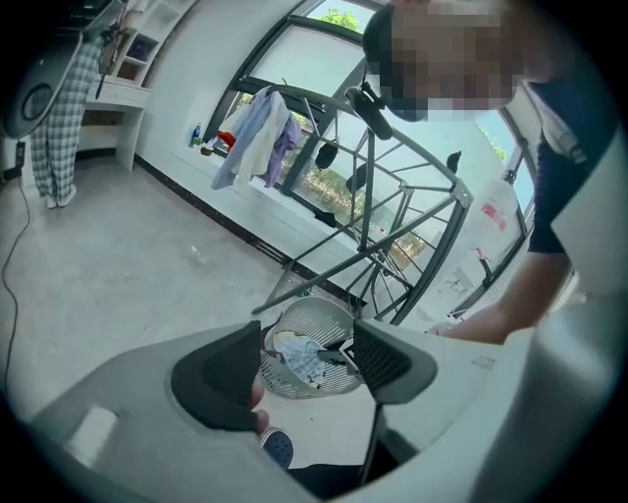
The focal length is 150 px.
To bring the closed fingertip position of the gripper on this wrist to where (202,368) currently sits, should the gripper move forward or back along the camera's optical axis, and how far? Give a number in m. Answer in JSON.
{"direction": "back", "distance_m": 0.069}

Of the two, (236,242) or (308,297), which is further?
(236,242)

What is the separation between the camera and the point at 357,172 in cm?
102.5

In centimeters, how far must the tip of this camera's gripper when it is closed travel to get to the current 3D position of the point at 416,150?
46.1

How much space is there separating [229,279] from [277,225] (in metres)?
0.45

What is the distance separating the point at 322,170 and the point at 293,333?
1135 mm

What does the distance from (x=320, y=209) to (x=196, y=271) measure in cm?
94.2

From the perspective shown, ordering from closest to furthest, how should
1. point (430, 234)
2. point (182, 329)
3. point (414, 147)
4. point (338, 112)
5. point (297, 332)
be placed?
point (414, 147), point (182, 329), point (297, 332), point (338, 112), point (430, 234)

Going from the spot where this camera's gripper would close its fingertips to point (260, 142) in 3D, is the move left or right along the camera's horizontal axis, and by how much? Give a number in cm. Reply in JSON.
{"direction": "left", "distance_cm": 17.9}

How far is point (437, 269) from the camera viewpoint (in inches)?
16.51

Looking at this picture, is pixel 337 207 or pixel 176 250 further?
pixel 337 207

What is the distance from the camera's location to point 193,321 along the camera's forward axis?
46.4 centimetres

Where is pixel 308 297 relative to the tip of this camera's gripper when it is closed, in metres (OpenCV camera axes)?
(-0.013, 0.114, 0.405)

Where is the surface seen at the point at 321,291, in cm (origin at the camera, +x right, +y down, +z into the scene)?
(8.4, 30.8, 109.1)

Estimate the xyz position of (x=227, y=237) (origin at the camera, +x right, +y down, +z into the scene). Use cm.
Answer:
(-58.1, -9.1, 96.2)

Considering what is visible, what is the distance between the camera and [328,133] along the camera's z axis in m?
0.95

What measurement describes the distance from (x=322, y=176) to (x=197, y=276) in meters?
1.09

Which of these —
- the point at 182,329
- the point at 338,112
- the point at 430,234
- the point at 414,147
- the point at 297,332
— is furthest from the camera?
the point at 430,234

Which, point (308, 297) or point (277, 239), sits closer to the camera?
point (308, 297)

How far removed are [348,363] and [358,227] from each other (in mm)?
1144

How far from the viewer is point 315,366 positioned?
487mm

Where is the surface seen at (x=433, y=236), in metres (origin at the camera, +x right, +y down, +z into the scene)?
(1.166, -0.133, 1.172)

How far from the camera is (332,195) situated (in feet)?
3.86

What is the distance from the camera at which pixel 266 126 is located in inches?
15.80

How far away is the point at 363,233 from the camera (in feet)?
1.45

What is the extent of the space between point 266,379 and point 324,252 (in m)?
0.77

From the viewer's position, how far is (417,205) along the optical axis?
3.578 feet
